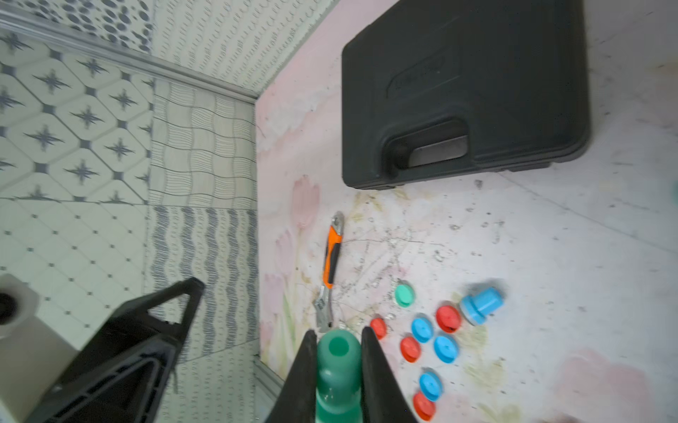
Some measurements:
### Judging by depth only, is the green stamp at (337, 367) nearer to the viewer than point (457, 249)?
yes

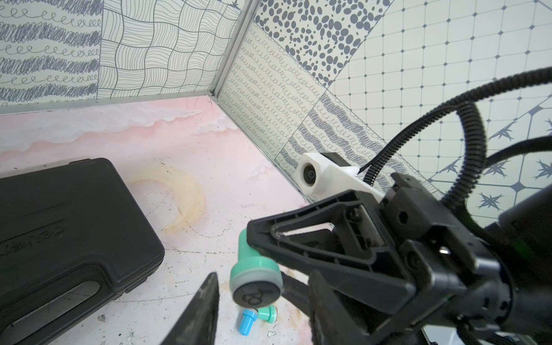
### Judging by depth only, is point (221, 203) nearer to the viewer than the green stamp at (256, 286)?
no

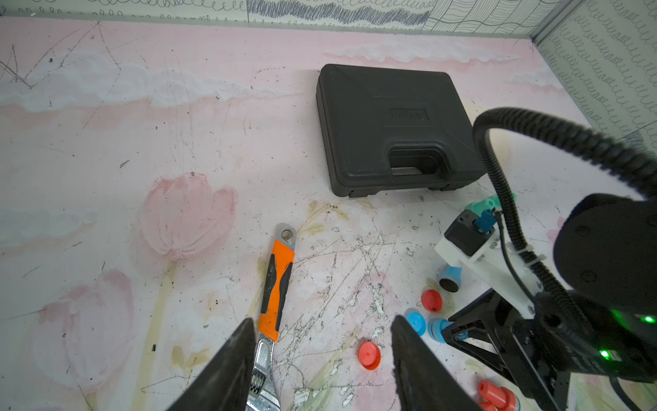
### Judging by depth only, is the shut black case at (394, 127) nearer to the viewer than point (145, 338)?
no

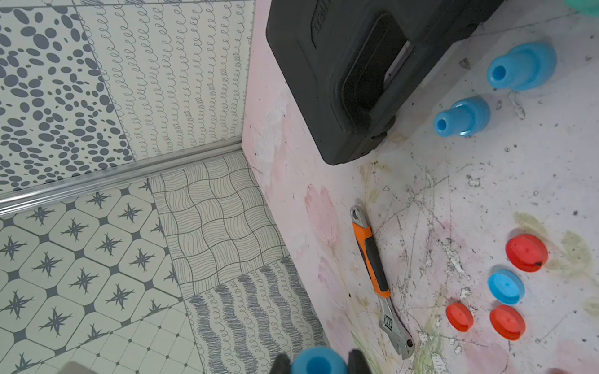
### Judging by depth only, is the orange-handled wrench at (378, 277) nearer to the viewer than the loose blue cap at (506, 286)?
no

